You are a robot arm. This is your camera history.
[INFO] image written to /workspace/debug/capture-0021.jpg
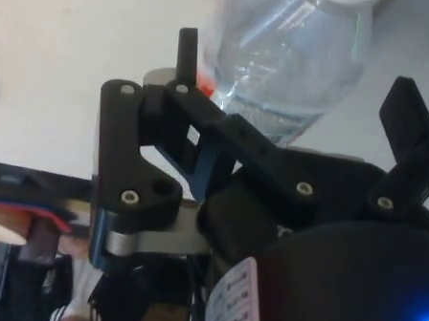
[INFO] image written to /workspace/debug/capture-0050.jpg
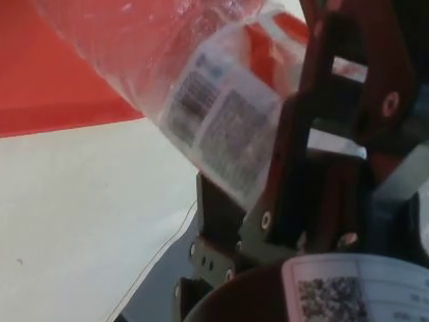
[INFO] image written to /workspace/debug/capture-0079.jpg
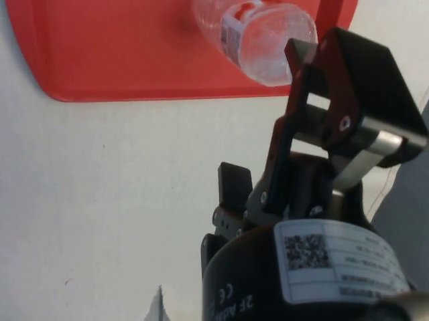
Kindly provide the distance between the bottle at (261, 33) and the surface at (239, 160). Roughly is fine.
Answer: roughly 301 millimetres
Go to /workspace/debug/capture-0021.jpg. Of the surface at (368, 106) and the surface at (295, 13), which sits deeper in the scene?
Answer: the surface at (368, 106)
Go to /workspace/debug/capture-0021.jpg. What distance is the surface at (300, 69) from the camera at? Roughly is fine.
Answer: Approximately 221 millimetres.
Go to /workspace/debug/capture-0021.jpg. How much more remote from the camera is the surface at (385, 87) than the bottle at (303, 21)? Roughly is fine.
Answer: The gap is 136 millimetres.
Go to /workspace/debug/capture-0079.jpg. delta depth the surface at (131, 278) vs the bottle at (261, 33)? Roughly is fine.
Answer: Just about 346 millimetres.
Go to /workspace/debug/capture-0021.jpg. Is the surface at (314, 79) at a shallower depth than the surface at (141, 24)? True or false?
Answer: true
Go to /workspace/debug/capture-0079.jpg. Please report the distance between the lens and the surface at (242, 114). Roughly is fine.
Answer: About 573 millimetres.
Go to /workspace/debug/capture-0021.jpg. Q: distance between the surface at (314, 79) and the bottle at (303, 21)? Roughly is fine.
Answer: I get 27 millimetres.
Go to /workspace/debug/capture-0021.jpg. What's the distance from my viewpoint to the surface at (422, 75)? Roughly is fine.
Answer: It's about 319 millimetres away.
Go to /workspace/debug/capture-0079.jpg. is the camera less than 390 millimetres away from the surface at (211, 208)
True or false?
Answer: false
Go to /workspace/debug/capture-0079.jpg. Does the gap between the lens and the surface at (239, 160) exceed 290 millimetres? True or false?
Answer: true
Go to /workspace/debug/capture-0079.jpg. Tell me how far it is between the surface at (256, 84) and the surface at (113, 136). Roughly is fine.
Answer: Somewhere around 203 millimetres.
